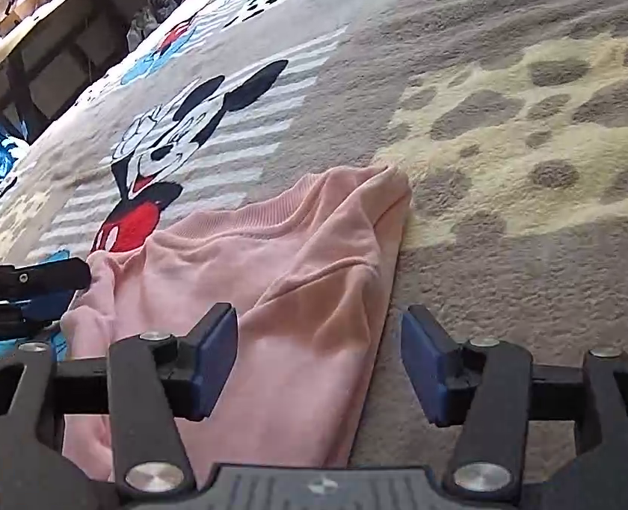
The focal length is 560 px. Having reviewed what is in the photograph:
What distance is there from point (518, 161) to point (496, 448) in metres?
0.173

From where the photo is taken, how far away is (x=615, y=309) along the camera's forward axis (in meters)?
0.150

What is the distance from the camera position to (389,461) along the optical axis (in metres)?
0.163

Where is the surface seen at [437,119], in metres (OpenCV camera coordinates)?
(0.062, -0.067, 0.270)

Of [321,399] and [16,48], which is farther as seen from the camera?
[16,48]

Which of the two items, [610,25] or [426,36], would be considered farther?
[426,36]

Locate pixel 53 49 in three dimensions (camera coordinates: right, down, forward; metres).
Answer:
(-1.004, -0.759, 1.859)

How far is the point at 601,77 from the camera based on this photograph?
219 millimetres

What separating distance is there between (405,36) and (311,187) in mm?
150

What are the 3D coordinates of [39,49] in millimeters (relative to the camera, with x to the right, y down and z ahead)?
(-1038, -742, 1804)

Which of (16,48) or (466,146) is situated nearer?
(466,146)

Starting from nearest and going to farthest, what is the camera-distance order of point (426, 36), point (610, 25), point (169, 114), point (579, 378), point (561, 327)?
point (579, 378)
point (561, 327)
point (610, 25)
point (426, 36)
point (169, 114)

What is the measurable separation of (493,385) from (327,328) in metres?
0.113

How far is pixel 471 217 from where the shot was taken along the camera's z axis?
212 mm

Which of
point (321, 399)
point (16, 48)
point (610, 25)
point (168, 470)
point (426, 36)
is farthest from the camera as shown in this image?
point (16, 48)

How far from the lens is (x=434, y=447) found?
157 millimetres

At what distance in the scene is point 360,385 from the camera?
7.19 inches

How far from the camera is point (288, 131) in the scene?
1.138 ft

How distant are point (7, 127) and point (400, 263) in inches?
60.18

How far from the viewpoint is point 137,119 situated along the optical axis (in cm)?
59.1

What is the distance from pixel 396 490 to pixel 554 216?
155 mm

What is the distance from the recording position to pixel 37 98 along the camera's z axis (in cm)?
183.1

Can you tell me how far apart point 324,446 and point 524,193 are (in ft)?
0.391
